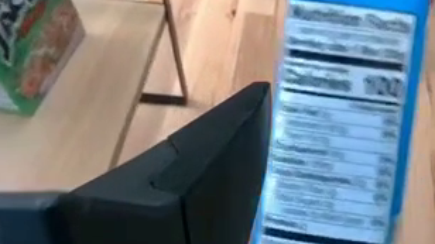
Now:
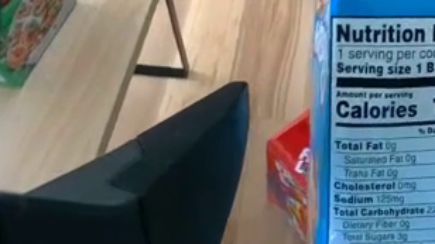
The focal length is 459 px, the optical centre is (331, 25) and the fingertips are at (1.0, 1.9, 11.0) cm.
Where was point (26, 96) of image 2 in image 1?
[37, 124]
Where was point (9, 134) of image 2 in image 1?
[20, 160]
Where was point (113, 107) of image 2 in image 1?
[120, 134]
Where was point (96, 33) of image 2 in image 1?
[104, 62]
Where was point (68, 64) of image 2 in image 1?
[77, 92]
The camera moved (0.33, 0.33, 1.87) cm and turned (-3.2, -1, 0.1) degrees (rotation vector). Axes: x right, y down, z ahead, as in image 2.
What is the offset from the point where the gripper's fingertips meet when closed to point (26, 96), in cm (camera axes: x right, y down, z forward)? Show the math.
In image 1: (37, 124)
Lens distortion: small
Without the rotation = (37, 124) rotated by (3.2, 1, -0.1) degrees = (51, 97)
Parallax in x = 51 - 26 = 25 px
Pixels from centre = 51 - 331 = -280 px
Depth = (focal length * move right - pixels from centre * move ahead) / parallax = (459 * 0.33 - (-280) * 1.87) / 25 = (151.47 - (-523.6)) / 25 = 675.07 / 25 = 27.0 cm
Right of the camera ~ -18.2 cm
Down from the camera ~ 4.3 cm
Offset = (right, down, depth) - fingertips = (-18.2, 4.3, 27.0) - (1.0, 1.9, 11.0) = (-19.2, 2.4, 16.0) cm
Is that point where the fingertips would close? no
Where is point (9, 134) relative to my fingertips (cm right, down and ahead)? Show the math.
In image 1: (20, 160)
Lens distortion: small
Without the rotation = (20, 160) rotated by (3.2, 1, -0.1) degrees = (36, 132)
Parallax in x = 36 - 9 = 27 px
Pixels from centre = 36 - 331 = -295 px
Depth = (focal length * move right - pixels from centre * move ahead) / parallax = (459 * 0.33 - (-295) * 1.87) / 27 = (151.47 - (-551.65)) / 27 = 703.12 / 27 = 26.0 cm
Right of the camera ~ -18.5 cm
Down from the camera ~ 6.3 cm
Offset = (right, down, depth) - fingertips = (-18.5, 6.3, 26.0) - (1.0, 1.9, 11.0) = (-19.5, 4.4, 15.0) cm
Is that point where the fingertips would close? no
